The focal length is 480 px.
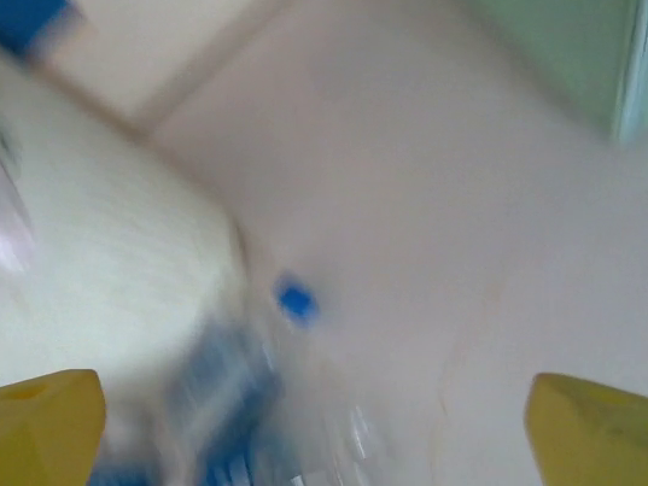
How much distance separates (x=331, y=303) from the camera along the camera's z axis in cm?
37.3

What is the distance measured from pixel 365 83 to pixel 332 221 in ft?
0.424

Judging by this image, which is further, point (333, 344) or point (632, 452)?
point (333, 344)

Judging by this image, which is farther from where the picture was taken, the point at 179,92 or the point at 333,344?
the point at 179,92

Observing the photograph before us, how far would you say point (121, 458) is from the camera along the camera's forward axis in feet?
1.253

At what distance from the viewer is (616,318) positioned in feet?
0.945

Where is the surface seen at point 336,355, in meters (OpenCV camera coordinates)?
(0.009, 0.084, 0.360)

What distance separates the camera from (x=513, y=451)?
29.3 cm

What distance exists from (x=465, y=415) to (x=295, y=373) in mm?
129

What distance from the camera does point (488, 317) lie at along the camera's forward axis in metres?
0.320

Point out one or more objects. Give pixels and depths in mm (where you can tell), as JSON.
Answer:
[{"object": "blue-capped clear bottle", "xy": [228, 431]}, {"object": "case", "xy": [530, 21], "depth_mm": 293}]

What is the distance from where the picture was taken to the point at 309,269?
1.280 feet

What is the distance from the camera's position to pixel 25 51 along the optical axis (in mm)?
461

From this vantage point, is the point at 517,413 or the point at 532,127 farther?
the point at 532,127

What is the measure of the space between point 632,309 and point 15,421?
31.5 cm

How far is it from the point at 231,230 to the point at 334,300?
12.0 centimetres

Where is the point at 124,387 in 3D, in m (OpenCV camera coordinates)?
(-0.145, 0.106, 0.344)

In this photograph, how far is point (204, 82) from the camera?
517 mm
